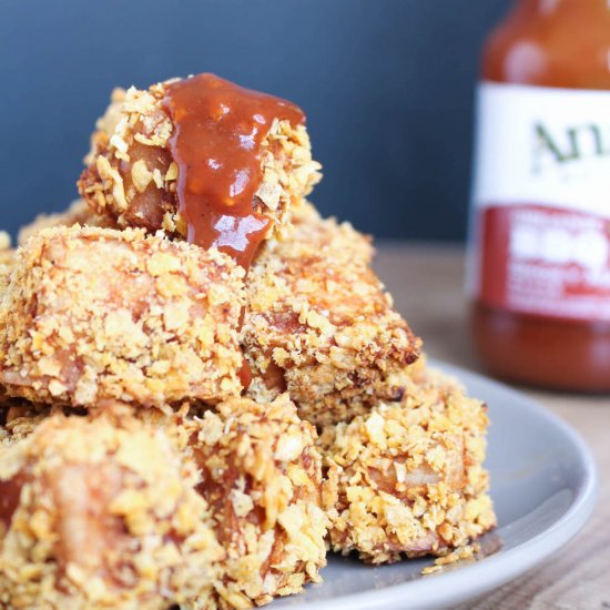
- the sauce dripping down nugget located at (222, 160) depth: 27.0 cm.
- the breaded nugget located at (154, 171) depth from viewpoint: 27.5 cm.
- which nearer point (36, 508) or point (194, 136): Point (36, 508).
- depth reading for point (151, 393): 25.4 cm.
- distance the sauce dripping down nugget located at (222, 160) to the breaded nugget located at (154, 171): 1.3 cm.
